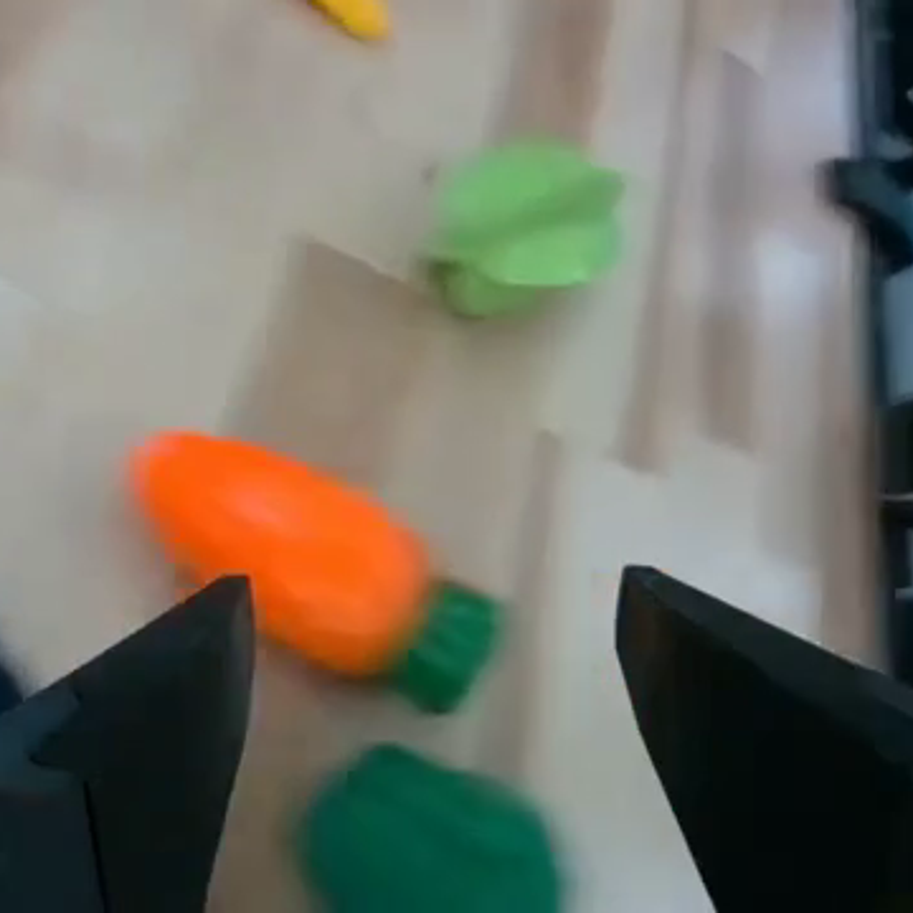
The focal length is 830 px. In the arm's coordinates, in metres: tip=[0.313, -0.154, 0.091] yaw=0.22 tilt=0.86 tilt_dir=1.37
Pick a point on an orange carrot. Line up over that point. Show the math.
Orange carrot: at (295, 559)
Going straight down, the gripper lands at: (219, 700)
Gap right in the image ≈ 0.005 m
Gap up in the image ≈ 0.026 m
Image right, in the arm's axes = (cos(yaw), sin(yaw)) = (cos(0.22), sin(0.22)) = (0.976, 0.218)
Image up, in the arm's axes = (-sin(yaw), cos(yaw)) = (-0.218, 0.976)
Move = gap right · image right + gap up · image up = 0.005 · (0.976, 0.218) + 0.026 · (-0.218, 0.976) = (-0.001, 0.026) m
Goal = tip + move = (0.313, -0.154) + (-0.001, 0.026) = (0.312, -0.128) m
Distance to move = √((-0.001)² + 0.026²) = 0.026 m
Lined up before moving (within 0.02 m)? 0.026 ≥ 0.02, so no
